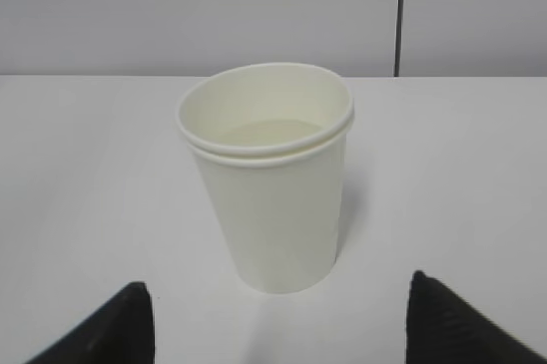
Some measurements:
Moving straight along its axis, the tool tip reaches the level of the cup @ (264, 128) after 13.1 centimeters.
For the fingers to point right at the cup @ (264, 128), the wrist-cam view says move up.
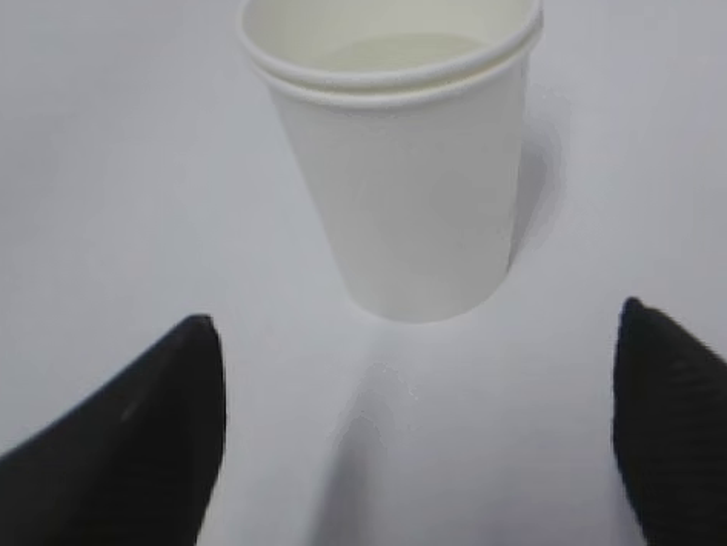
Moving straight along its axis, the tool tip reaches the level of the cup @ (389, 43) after 11.7 centimeters.
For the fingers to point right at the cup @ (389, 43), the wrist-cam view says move up.
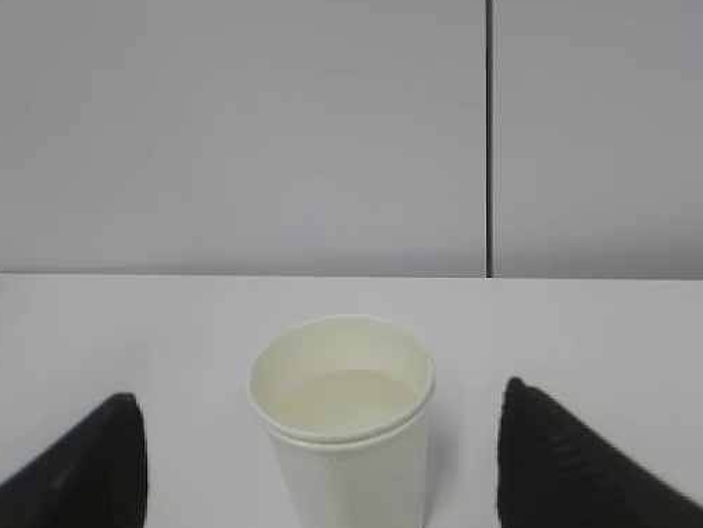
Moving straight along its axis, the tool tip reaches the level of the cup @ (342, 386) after 15.1 centimeters.
